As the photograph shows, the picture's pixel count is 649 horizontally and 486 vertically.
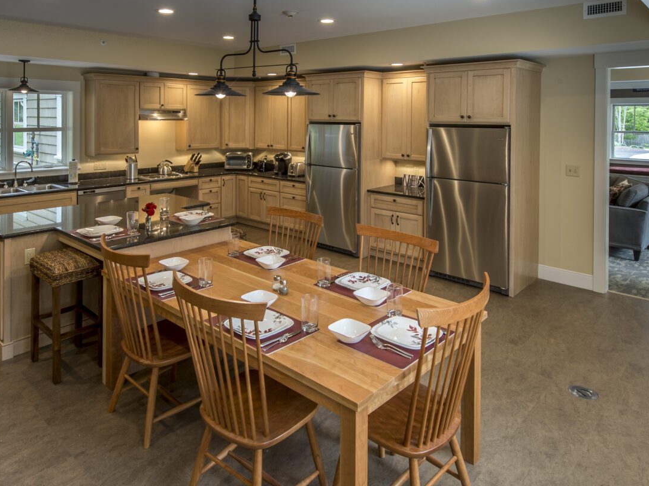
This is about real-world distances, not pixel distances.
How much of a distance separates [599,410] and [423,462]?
1246mm

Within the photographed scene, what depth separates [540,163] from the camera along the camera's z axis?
5600 mm

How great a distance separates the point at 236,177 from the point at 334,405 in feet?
21.4

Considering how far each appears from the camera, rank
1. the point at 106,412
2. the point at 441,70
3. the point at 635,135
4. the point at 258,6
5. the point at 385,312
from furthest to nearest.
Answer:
the point at 635,135 → the point at 441,70 → the point at 258,6 → the point at 106,412 → the point at 385,312

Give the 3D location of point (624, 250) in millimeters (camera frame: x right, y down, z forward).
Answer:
(4124, 81, 7384)

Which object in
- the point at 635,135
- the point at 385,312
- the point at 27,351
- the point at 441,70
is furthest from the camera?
the point at 635,135

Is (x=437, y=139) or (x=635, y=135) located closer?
(x=437, y=139)

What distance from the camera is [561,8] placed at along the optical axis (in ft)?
14.6

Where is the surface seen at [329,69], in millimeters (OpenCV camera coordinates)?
(50, -2163, 6315)

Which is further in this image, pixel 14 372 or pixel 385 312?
pixel 14 372

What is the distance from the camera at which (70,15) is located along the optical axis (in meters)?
4.77

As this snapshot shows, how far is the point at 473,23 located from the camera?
4.94 meters

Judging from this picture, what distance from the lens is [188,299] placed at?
2058 millimetres

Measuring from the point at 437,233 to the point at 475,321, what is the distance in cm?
362

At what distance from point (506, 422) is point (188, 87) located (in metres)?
6.15

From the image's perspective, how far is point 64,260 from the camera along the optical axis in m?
3.40

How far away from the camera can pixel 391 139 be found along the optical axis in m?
6.44

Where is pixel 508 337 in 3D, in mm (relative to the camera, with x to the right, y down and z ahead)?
(1469, 751, 4294)

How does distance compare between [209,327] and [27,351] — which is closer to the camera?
[209,327]

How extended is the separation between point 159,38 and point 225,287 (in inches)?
184

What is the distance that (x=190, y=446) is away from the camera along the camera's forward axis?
2772 millimetres

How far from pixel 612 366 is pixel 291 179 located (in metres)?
4.69

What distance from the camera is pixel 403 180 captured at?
662 centimetres
